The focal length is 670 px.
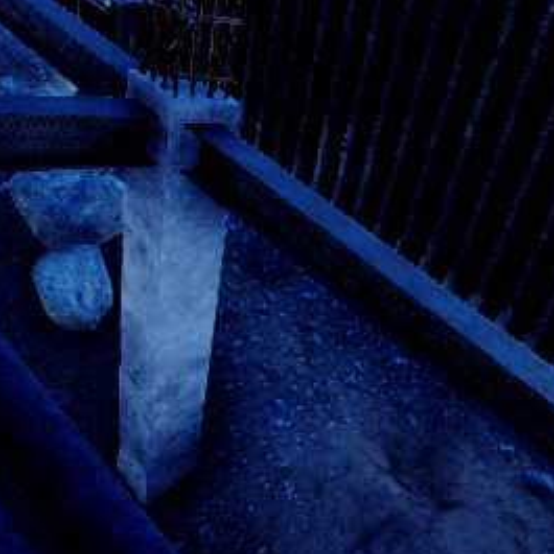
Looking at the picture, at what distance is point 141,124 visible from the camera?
5.76 m

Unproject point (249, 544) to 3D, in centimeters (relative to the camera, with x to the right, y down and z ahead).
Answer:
(-31, 288, 694)

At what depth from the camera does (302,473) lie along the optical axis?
23.7 feet

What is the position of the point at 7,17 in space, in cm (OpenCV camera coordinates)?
(-252, -238, 809)

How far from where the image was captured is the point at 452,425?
8.07 metres

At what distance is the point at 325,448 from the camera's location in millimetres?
7470

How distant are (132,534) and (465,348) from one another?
125 inches

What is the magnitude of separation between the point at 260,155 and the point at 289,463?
3.54m

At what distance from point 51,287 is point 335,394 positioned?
3.77m

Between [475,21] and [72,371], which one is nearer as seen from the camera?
[475,21]

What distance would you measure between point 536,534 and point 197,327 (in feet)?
13.3

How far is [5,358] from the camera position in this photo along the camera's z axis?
278 inches

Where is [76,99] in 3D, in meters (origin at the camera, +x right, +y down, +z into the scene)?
(-1.33, -1.15, 5.54)

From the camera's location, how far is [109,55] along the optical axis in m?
6.61

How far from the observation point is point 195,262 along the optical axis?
249 inches

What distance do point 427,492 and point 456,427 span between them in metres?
1.25

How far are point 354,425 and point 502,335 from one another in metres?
4.33

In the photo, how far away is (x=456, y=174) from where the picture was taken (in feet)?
29.2

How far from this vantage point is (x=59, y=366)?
9132 millimetres
